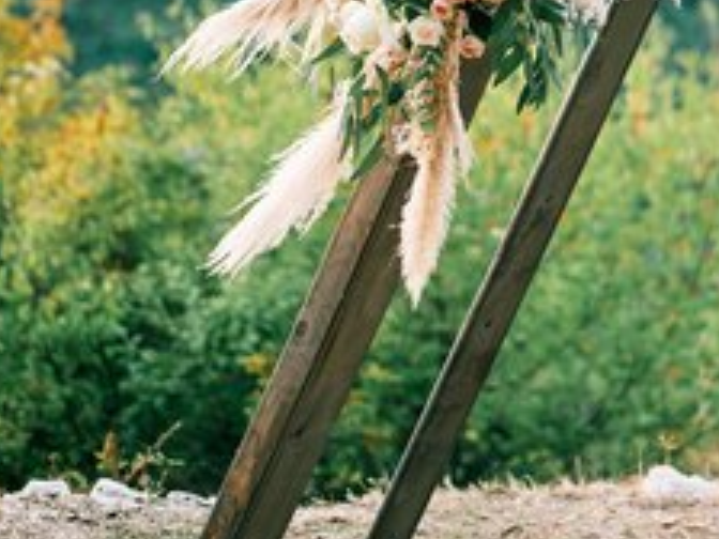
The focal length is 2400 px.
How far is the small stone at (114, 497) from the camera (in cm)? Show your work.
Endpoints: (93, 485), (142, 509)
Physical size ≈ 14.3 cm
Size in pixels = √((142 - 93)² + (509 - 485)²) = 55 px
Depth = focal length · physical size / size in pixels = 2400 · 14.3 / 55 = 624.0 cm
